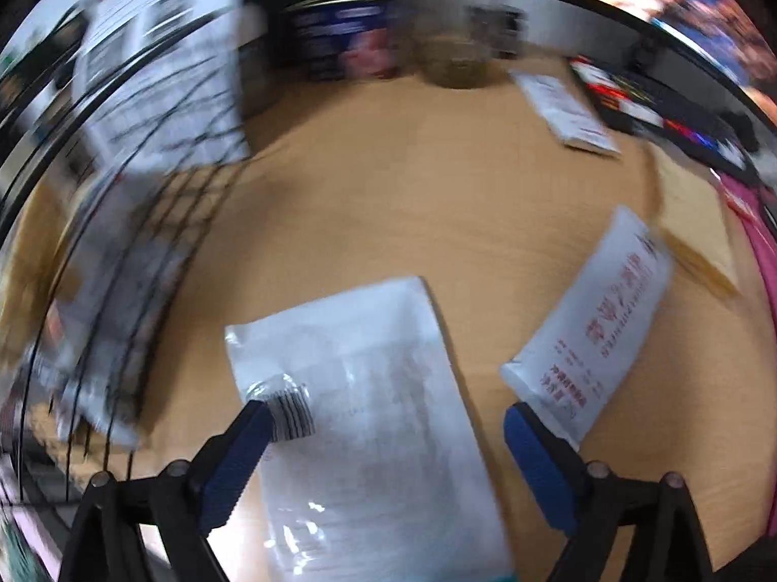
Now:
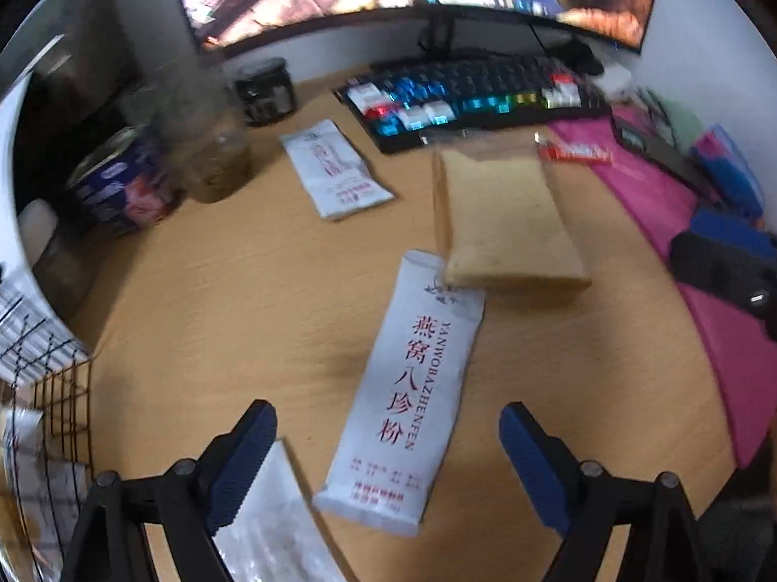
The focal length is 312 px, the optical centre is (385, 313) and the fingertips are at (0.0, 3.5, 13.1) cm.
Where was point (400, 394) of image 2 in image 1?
[610, 303]
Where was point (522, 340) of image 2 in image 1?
[692, 310]
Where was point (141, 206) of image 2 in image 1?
[362, 59]
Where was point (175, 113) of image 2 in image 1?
out of view
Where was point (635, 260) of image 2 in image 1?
[761, 303]
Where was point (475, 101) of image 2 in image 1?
[675, 123]
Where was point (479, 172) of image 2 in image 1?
[679, 173]
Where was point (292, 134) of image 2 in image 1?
[519, 72]
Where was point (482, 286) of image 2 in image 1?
[674, 255]
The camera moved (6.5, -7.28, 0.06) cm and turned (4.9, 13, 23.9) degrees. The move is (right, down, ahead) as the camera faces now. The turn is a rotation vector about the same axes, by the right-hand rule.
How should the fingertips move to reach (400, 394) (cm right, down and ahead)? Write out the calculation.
Match in image 1: (610, 303)
Lens distortion: too large to triangulate
Depth ≈ 14.9 cm
Right of the camera = (x − centre x) × depth ÷ focal length = (400 − 385) × 14.9 ÷ 312 = 0.7 cm
Down from the camera = (y − centre y) × depth ÷ focal length = (394 − 313) × 14.9 ÷ 312 = 3.9 cm
Offset = (right, down, depth) − fingertips = (0.7, 3.9, 14.9) − (0.0, 3.5, 13.1) = (0.7, 0.4, 1.8) cm
Between the fingers? no
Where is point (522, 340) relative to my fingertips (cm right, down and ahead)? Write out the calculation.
Match in image 1: (692, 310)
Lens distortion: too large to triangulate
Depth ≈ 16.0 cm
Right of the camera ≈ 7.6 cm
Down from the camera ≈ 1.5 cm
Offset = (right, down, depth) − fingertips = (7.6, 1.5, 16.0) − (0.0, 3.5, 13.1) = (7.6, -2.0, 2.9) cm
Between the fingers? no
